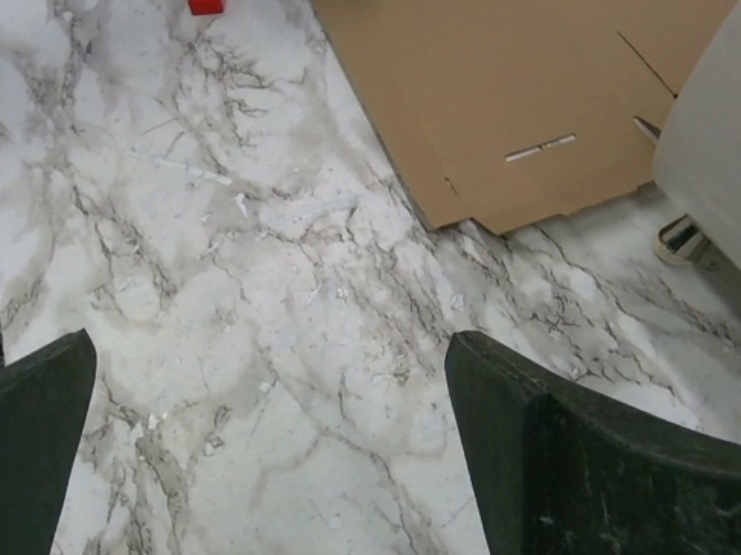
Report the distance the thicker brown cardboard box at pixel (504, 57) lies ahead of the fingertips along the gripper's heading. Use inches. About 12.2 in, forward only.
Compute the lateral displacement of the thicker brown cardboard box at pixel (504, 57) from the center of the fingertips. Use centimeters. Around 16.3 cm right.
